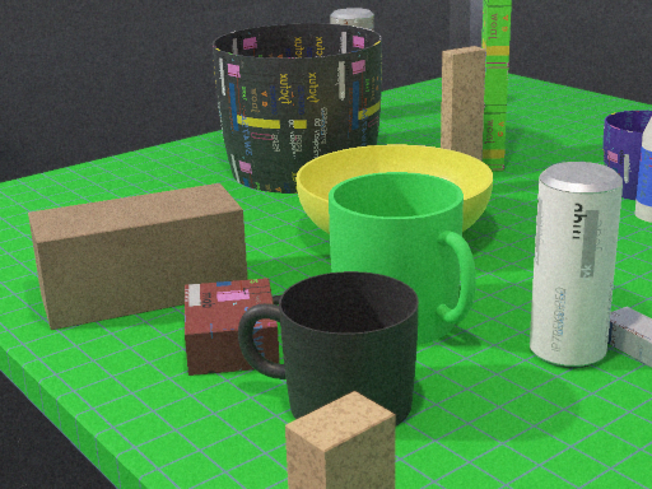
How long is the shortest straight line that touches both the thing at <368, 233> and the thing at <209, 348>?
~46 mm
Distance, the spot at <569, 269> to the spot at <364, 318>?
~139 mm
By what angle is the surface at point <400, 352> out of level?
~88 degrees
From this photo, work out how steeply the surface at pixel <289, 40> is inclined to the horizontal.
~90 degrees
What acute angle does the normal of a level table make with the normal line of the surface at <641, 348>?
~90 degrees
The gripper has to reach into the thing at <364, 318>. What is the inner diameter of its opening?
~84 mm
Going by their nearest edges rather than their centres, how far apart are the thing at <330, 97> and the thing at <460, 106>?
~78 mm
